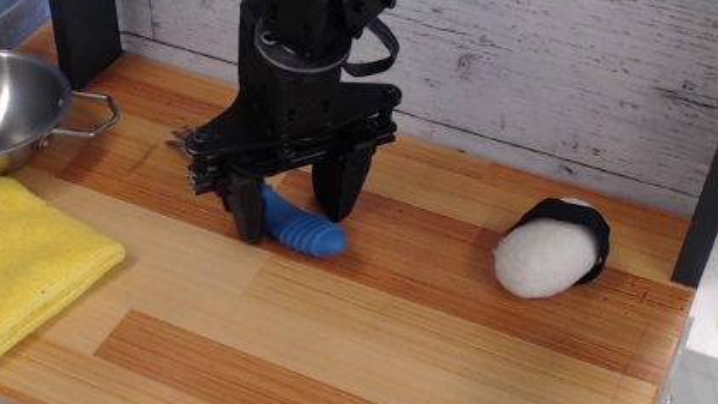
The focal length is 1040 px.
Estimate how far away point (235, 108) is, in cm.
46.1
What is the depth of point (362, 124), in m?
0.48
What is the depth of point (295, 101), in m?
0.44
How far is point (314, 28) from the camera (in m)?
0.41
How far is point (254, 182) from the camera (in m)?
0.46
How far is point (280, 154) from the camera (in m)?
0.47
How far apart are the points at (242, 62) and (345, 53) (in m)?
0.06
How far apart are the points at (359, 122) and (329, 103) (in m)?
0.04
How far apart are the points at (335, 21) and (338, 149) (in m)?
0.09
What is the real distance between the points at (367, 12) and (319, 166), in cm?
11.2
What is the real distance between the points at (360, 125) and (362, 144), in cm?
0.9
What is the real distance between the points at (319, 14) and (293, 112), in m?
0.05
